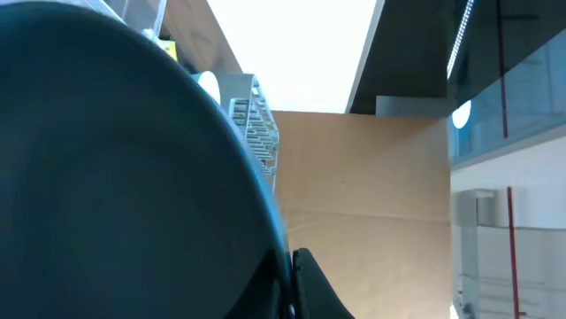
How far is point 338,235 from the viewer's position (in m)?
1.15

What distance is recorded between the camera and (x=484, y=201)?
311.3cm

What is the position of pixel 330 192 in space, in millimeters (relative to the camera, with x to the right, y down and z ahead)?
(185, 133, 1177)

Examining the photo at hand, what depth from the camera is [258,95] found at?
772 mm

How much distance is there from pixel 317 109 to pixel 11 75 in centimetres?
113.8

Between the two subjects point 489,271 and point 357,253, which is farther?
point 489,271

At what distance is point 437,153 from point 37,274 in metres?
1.26

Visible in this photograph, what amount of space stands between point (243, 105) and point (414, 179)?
82.7 centimetres

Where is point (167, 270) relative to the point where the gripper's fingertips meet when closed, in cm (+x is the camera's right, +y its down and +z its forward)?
(-5.4, 1.8, 3.9)

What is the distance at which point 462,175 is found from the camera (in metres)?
3.16

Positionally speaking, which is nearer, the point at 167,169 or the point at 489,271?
the point at 167,169

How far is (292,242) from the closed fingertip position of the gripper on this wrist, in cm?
110.3

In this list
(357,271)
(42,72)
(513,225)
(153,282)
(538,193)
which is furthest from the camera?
(513,225)

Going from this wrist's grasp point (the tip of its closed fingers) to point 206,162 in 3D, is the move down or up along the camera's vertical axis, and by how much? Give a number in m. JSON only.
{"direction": "up", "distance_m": 0.033}

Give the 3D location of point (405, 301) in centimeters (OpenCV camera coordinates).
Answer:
(46.3, 54.4, 109.5)

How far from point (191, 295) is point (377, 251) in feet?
3.67

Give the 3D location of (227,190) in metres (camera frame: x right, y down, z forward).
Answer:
(-0.023, 0.012, 0.116)

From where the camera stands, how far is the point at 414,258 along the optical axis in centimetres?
111.5

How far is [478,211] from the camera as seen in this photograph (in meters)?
3.19

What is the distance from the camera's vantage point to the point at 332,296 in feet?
0.21

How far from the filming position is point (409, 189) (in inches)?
45.38

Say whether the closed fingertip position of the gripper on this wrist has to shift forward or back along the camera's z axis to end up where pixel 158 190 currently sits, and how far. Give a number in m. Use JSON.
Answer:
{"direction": "forward", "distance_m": 0.036}

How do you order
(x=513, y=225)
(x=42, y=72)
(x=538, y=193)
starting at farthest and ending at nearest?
(x=513, y=225)
(x=538, y=193)
(x=42, y=72)

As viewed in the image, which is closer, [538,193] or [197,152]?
[197,152]

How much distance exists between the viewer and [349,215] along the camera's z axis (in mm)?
1159

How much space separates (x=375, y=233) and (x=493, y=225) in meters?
2.69

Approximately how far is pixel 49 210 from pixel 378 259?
115.9 cm
